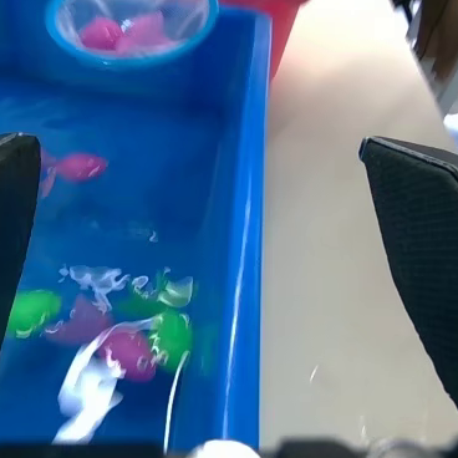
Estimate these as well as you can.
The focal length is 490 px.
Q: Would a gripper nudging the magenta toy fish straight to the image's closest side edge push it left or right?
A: left
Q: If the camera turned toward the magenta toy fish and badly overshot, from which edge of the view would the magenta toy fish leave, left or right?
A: right
